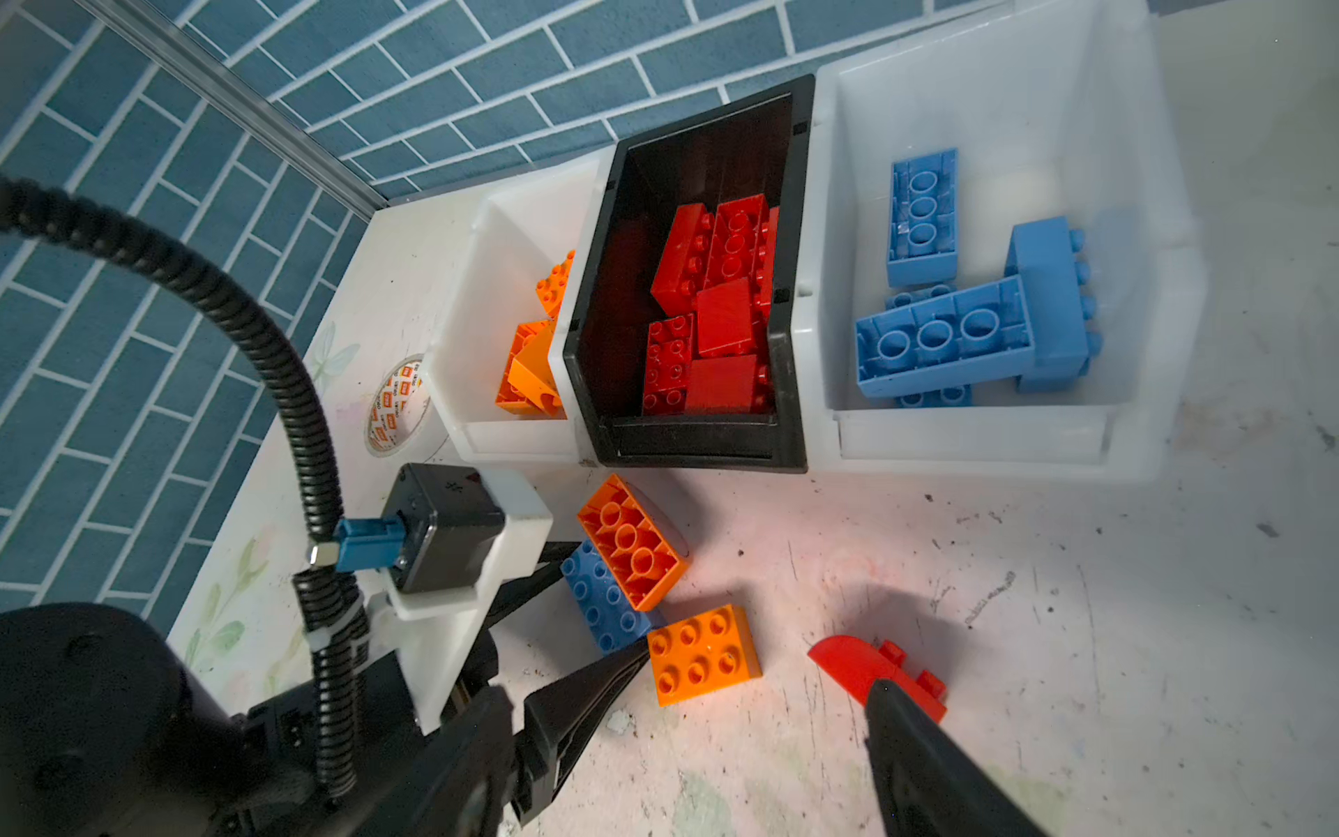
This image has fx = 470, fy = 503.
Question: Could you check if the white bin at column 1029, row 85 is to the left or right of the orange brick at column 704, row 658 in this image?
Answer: right

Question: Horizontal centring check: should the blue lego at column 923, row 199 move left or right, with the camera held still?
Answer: left

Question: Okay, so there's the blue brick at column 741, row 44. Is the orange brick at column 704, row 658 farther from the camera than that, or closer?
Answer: closer

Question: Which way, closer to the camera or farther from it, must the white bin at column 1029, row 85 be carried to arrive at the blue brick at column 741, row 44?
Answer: farther

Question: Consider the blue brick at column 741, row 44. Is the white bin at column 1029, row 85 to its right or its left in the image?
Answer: right

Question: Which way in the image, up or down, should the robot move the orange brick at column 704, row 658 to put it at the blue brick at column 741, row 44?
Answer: up

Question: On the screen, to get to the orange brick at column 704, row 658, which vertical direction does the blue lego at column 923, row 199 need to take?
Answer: down

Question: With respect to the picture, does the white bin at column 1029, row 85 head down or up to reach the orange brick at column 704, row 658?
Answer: down

